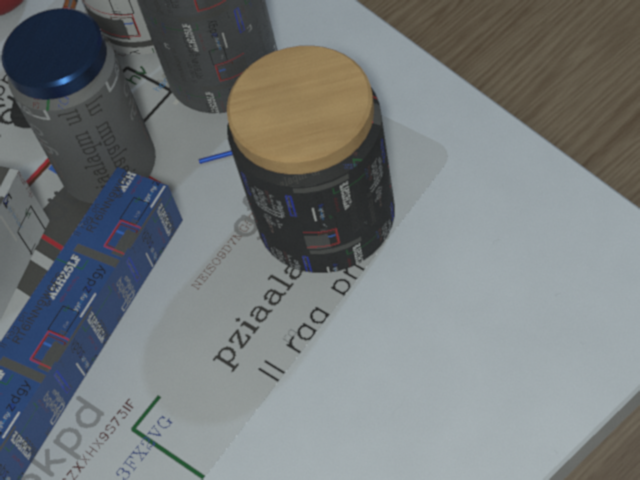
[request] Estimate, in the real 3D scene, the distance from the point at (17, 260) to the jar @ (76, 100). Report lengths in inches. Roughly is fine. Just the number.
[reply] 5
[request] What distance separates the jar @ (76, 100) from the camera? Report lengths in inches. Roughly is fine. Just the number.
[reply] 28
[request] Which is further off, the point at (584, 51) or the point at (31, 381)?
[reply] point at (584, 51)
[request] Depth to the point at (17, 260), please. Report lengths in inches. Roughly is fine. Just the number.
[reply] 31
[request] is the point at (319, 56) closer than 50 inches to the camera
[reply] Yes
